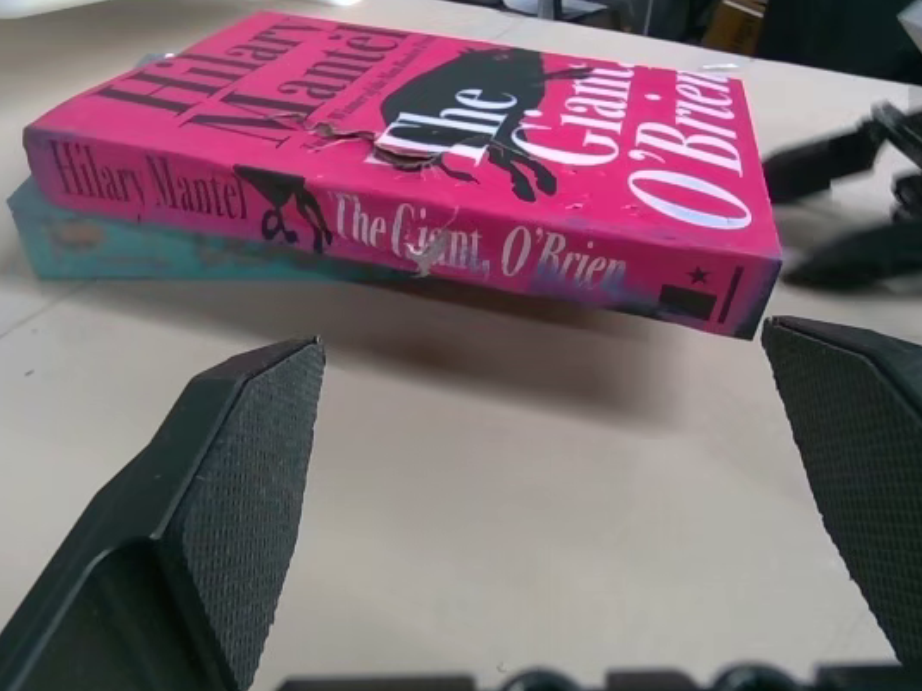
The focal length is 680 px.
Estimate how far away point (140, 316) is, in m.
0.231
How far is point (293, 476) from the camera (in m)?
0.088
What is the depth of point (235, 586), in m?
0.069
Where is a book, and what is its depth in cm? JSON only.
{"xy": [519, 171], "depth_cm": 21.6}
